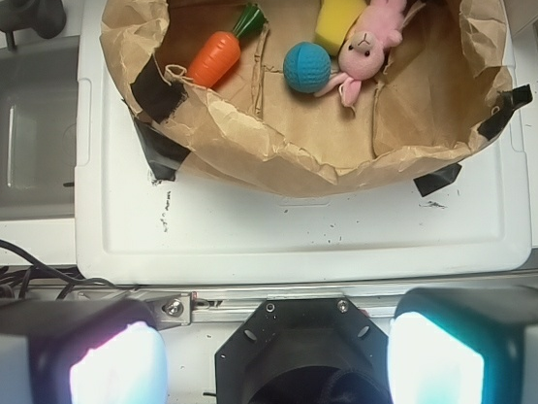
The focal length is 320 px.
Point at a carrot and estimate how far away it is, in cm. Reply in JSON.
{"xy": [219, 54], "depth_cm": 26.7}
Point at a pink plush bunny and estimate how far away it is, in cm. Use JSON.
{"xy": [374, 33], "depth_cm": 25.7}
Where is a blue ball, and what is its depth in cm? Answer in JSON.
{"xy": [308, 60], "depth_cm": 25.3}
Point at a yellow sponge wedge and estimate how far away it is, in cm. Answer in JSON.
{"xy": [342, 2], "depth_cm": 26.5}
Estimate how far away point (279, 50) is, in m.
0.293
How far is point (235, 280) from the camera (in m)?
0.281
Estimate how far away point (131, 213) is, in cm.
28.9
